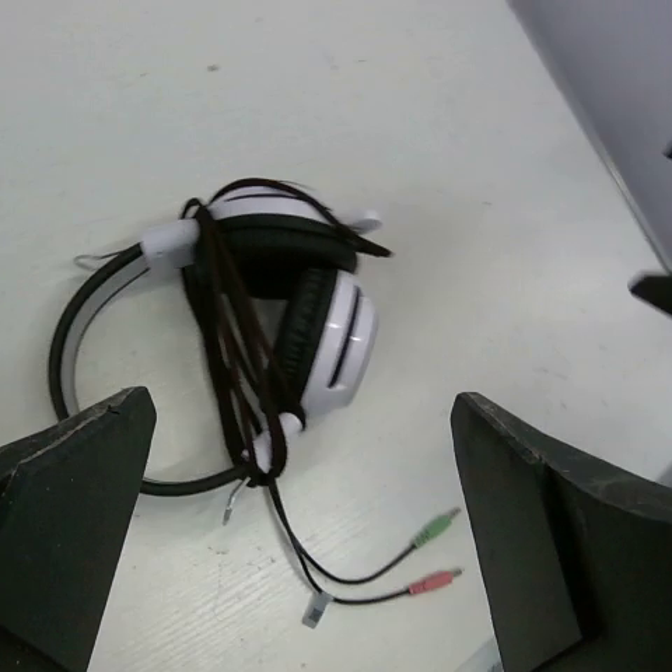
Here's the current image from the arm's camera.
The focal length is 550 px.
1. Camera-to-green plug seen at <440, 522> range?
40.1 cm.
2. Camera-to-pink plug seen at <430, 584> range?
38.4 cm.
3. Give the lateral move that would center the gripper on the green plug seen at <440, 522>.
Right 9.3 cm.
4. What's the horizontal offset of the pink plug seen at <430, 584> from the tool tip in this view?
Right 8.3 cm.
